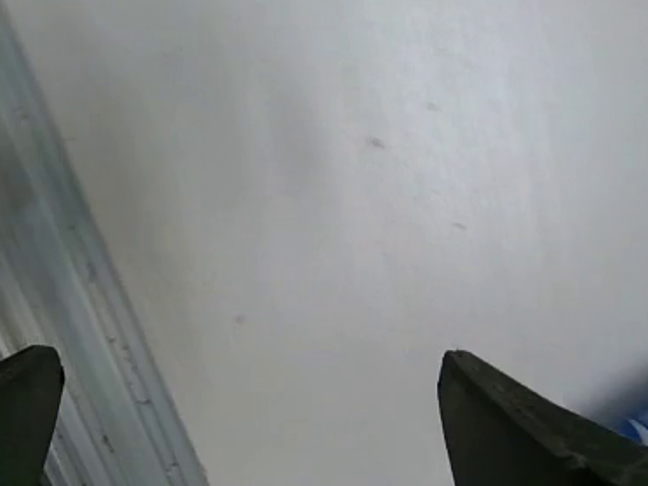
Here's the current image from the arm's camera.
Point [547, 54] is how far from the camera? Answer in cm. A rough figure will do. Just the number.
32
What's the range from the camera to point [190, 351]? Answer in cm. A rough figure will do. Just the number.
33
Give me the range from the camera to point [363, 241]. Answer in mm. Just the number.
327
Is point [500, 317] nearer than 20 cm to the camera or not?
No.
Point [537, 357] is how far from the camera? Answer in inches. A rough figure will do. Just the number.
14
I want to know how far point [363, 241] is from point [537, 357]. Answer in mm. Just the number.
111
